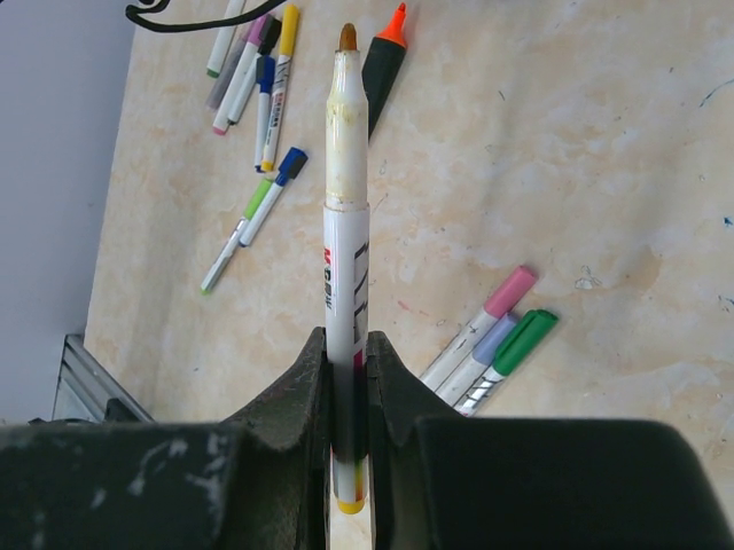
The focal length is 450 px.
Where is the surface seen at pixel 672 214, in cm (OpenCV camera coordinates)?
(14.0, -2.9, 20.3)

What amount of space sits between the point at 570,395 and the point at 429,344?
0.087m

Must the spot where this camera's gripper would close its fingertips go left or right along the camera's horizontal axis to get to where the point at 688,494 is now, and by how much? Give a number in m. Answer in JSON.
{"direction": "right", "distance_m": 0.027}

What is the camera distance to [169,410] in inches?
19.28

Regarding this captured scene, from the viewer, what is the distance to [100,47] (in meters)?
0.648

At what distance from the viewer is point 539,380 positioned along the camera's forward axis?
0.237m

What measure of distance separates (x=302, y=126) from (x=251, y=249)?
117 millimetres

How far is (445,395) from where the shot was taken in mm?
263

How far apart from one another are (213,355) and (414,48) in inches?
12.75

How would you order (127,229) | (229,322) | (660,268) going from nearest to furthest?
(660,268) < (229,322) < (127,229)

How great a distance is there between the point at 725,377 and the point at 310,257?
10.50 inches

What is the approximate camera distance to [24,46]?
0.590 metres

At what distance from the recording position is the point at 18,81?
1.947ft

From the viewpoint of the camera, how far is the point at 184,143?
504 millimetres

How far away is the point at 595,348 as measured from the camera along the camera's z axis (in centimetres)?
22.1

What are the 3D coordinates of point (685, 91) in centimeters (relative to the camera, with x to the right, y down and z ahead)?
(14.6, -8.6, 20.3)

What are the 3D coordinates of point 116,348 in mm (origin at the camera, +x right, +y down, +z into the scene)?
(-331, 93, 590)

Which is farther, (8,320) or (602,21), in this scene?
(8,320)

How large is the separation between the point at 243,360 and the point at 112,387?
0.956 feet

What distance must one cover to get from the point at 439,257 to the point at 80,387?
62.4 cm

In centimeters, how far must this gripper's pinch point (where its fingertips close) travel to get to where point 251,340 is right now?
27.2

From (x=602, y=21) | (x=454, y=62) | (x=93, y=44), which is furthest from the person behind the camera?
(x=93, y=44)

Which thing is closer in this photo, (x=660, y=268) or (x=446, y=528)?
(x=446, y=528)

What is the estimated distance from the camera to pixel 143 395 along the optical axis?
530 millimetres

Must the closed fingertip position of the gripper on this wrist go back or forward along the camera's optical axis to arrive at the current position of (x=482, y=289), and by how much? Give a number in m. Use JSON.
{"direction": "forward", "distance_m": 0.113}

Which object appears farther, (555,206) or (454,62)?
(454,62)

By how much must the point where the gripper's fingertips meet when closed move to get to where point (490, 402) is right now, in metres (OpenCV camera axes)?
(0.074, 0.050, 0.105)
